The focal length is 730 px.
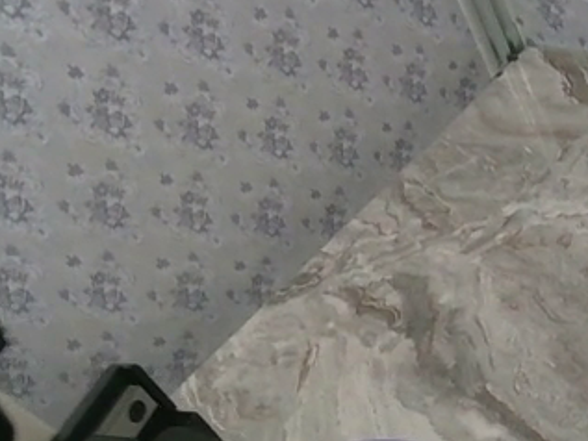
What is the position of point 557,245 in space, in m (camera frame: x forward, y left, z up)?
(0.581, -0.218, -0.021)

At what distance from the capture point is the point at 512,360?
0.524 meters

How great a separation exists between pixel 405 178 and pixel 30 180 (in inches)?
14.30

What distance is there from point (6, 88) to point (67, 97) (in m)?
0.049

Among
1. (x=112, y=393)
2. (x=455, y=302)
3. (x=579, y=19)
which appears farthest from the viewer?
(x=579, y=19)

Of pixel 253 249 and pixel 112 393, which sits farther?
pixel 253 249

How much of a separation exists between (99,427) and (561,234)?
483 mm

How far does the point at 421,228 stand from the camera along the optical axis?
692 millimetres

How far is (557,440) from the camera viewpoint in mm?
459

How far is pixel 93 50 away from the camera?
2.181ft

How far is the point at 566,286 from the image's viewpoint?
0.546 metres

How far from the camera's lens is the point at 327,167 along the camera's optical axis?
81.7cm

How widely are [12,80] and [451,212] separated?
0.404 meters

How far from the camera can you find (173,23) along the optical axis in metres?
0.693

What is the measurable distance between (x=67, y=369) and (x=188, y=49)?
0.333 m

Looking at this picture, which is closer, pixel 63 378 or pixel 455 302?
pixel 455 302

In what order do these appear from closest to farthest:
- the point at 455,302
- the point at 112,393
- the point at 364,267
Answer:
1. the point at 112,393
2. the point at 455,302
3. the point at 364,267

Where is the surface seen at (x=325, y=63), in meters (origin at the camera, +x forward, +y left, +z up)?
(0.781, -0.035, 0.166)

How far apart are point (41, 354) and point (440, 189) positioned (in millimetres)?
419

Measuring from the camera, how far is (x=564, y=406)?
473 mm

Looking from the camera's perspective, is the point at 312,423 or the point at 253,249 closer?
the point at 312,423

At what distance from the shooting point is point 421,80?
850 millimetres

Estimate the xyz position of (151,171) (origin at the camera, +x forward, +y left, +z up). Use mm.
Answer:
(719, 136, 46)
